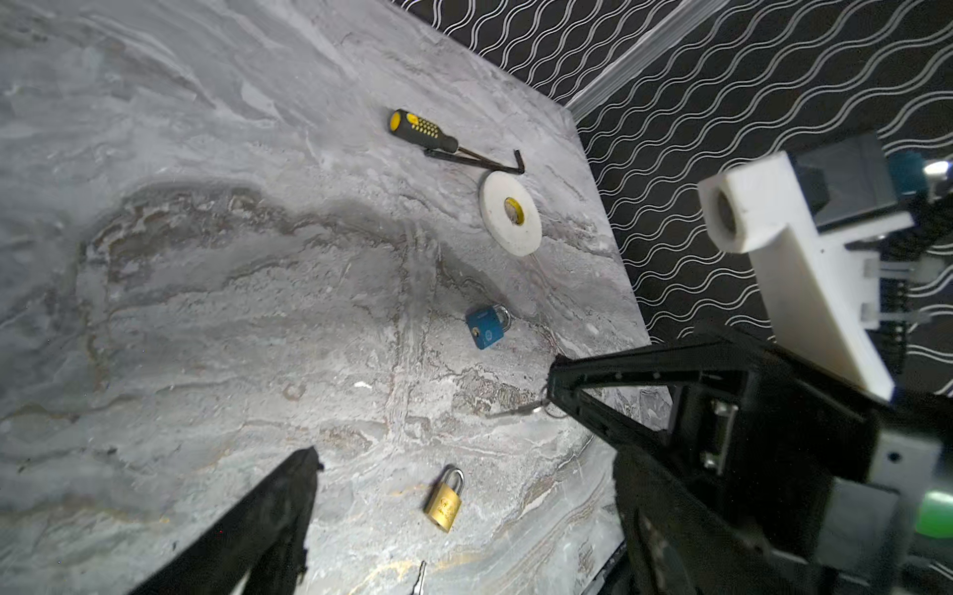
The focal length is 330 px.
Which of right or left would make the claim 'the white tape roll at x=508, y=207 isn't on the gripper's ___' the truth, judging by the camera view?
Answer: left
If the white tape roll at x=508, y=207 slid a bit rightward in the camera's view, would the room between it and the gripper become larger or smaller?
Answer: larger
